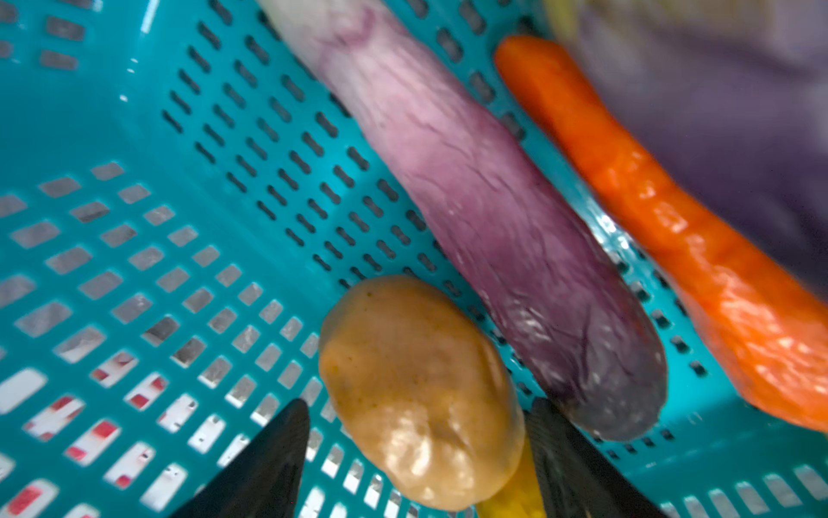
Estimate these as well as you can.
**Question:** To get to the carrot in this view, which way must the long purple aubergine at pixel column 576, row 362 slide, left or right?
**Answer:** Right

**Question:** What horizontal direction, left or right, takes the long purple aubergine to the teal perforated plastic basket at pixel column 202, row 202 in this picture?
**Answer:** Left

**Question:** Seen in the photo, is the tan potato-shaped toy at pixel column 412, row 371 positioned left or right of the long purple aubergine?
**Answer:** Left

